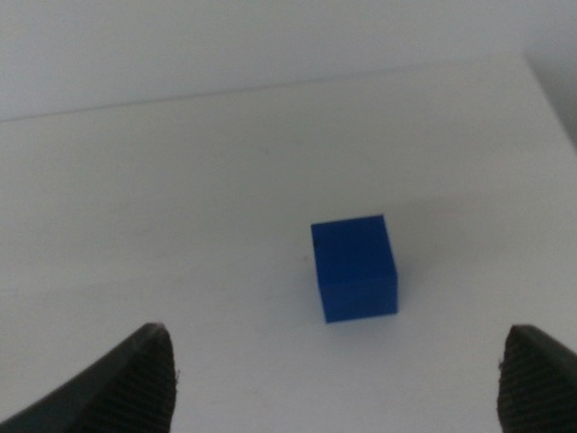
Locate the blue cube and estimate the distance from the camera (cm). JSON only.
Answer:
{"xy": [354, 267], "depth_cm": 34.0}

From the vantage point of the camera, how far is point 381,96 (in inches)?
20.79

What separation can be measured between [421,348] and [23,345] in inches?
11.10

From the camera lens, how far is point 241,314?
38.9 cm

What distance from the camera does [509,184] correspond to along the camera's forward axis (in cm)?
43.2

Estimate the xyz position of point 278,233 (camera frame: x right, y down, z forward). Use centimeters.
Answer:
(-0.8, 1.4, 43.3)

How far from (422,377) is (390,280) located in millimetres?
65

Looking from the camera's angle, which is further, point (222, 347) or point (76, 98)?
point (76, 98)

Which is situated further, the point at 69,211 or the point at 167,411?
the point at 69,211

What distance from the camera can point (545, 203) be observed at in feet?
1.360

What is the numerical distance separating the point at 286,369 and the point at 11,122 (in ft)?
1.375

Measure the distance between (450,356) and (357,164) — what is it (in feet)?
0.620

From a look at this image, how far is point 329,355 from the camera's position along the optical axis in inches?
14.14

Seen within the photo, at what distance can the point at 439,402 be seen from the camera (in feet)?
1.079

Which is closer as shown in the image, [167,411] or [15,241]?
[167,411]

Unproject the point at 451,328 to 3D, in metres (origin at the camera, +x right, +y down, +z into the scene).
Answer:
(0.108, 0.075, 0.359)

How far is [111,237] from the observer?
456mm

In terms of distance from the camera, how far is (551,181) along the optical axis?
0.428 m
